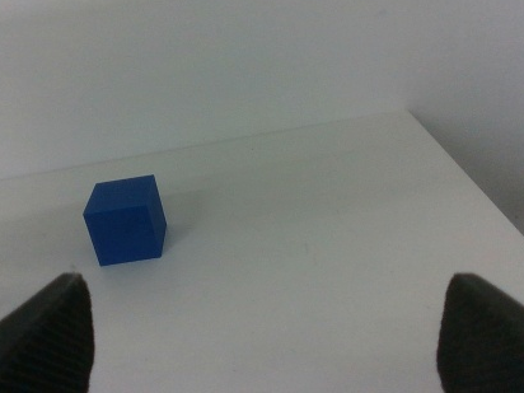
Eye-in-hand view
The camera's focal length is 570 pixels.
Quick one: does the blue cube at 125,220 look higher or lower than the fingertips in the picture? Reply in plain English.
The blue cube at 125,220 is higher in the picture.
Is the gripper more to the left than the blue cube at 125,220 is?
No.
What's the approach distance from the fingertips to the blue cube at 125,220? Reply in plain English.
The forward offset of the blue cube at 125,220 from the gripper's fingertips along the gripper's pointing direction is 30.3 cm.
